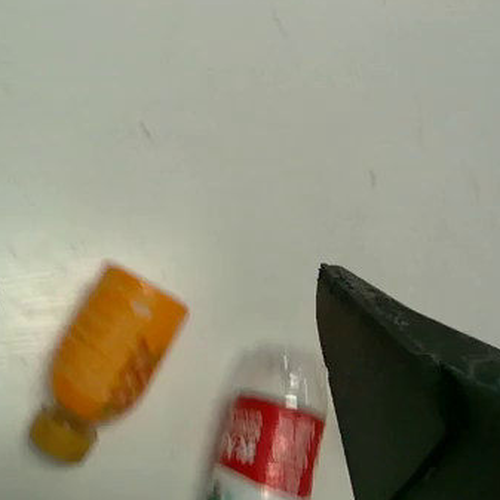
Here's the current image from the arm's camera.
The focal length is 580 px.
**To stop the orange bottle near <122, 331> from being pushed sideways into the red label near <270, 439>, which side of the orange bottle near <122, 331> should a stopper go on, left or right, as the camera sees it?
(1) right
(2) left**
(1)

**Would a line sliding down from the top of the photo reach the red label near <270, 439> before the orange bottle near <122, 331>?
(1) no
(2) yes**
(1)

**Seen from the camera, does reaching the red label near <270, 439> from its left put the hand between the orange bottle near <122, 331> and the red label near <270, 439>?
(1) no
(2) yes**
(2)

